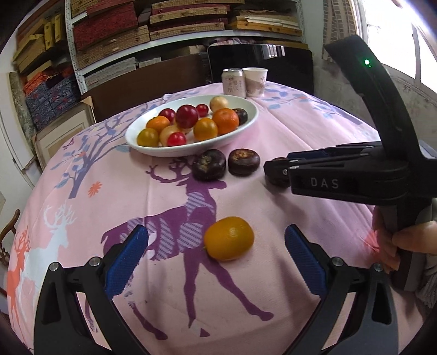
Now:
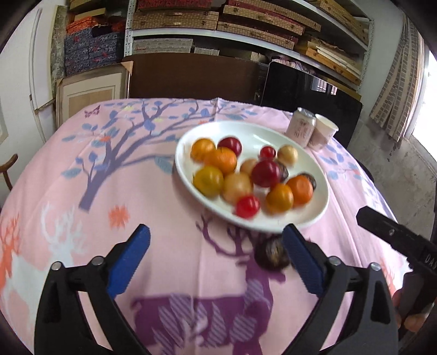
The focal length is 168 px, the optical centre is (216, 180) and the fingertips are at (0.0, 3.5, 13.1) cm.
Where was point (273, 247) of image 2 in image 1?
[202, 160]
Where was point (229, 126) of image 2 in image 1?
[166, 105]
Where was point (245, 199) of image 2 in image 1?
[171, 136]
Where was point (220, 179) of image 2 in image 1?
[155, 134]
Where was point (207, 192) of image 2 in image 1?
[147, 145]
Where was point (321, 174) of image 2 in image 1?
[252, 106]
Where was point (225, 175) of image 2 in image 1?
[160, 131]
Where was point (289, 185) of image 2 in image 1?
[212, 118]
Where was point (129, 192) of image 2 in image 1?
[100, 173]
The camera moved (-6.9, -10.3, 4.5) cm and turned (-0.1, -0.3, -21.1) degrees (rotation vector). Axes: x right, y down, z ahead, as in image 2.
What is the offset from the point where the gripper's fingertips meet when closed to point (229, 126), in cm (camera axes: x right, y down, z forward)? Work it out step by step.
Same point in image 1: (166, 105)
Lens distortion: too large to triangulate
Depth ≈ 33.5 cm
Right of the camera ≈ 2.7 cm
Down from the camera ≈ -11.1 cm
Offset = (right, down, depth) - fingertips = (2.7, -11.1, 33.5) - (0.0, 3.5, 13.1) = (2.7, -14.6, 20.4) cm
If I closed now, would that point be between the fingertips? no
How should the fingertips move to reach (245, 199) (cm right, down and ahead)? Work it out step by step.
Same point in image 1: (171, 136)
Lens distortion: small
With the camera's turn undone = (171, 136) rotated by (0.1, 0.3, 21.1) degrees = (191, 123)
Disparity in y = 123 - 199 = -76 px
Pixels from centre = 123 - 180 = -57 px
Depth = (focal length * move down - pixels from centre * move ahead) / disparity = (168 * (-10.3) - (-57) * 4.5) / (-76) = (-1730.4 - (-256.5)) / (-76) = -1473.9 / (-76) = 19.4 cm
Right of the camera = (x - centre x) * depth / focal length = (245 - 216) * 19.4 / 168 = 3.3 cm
Down from the camera = (y - centre y) * depth / focal length = (199 - 180) * 19.4 / 168 = 2.2 cm
Offset = (right, down, depth) - fingertips = (3.3, 2.2, 19.4) - (0.0, 3.5, 13.1) = (3.3, -1.3, 6.3) cm
If I closed now, would that point be between the fingertips? no
